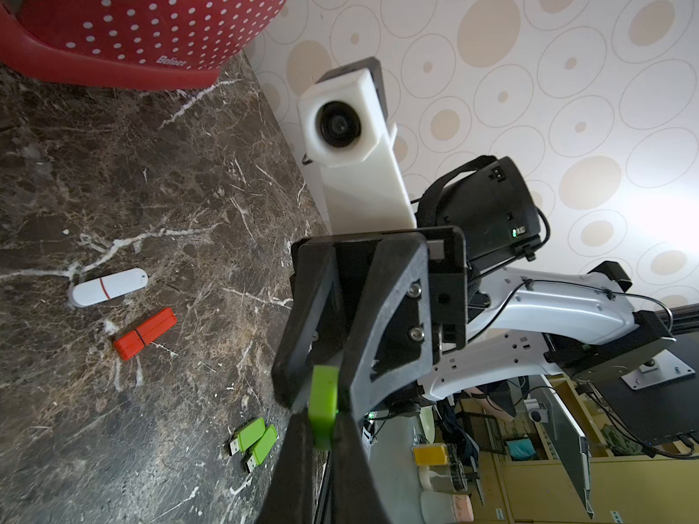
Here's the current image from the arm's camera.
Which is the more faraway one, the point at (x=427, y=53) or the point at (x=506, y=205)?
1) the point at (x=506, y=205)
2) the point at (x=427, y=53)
2
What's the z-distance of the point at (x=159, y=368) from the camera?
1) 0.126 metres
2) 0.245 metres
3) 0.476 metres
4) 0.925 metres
2
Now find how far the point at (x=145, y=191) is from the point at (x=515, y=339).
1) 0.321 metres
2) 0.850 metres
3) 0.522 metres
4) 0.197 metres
3
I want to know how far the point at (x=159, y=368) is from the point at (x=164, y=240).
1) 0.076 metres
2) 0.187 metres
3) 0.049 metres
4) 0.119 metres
4
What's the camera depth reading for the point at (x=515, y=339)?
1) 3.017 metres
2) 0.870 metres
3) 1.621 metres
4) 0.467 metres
4
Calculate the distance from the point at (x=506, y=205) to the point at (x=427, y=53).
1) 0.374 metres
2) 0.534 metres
2
